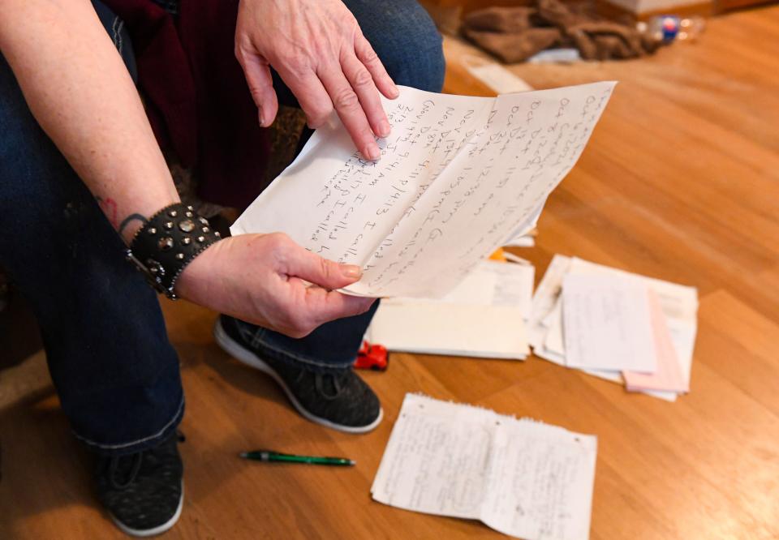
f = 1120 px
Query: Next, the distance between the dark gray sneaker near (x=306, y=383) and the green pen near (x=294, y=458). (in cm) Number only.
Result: 9
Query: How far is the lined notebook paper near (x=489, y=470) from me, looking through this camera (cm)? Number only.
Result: 124
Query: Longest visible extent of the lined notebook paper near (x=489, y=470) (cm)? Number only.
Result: 23
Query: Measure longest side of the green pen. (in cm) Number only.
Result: 13
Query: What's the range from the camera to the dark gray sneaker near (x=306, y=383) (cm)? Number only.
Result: 128
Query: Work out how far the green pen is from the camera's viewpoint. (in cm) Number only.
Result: 123
